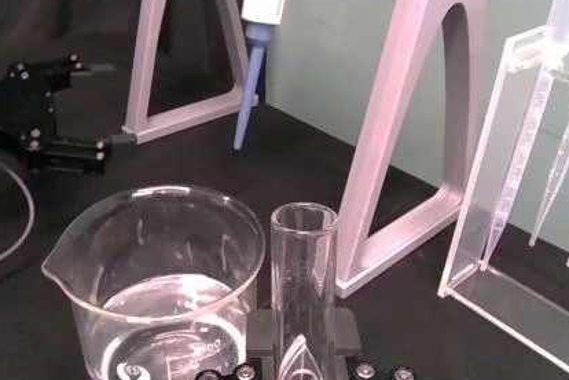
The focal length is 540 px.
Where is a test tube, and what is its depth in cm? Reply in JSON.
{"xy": [294, 260], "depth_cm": 13.9}
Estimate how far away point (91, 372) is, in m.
0.251
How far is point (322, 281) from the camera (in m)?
0.141
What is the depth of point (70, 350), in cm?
34.1
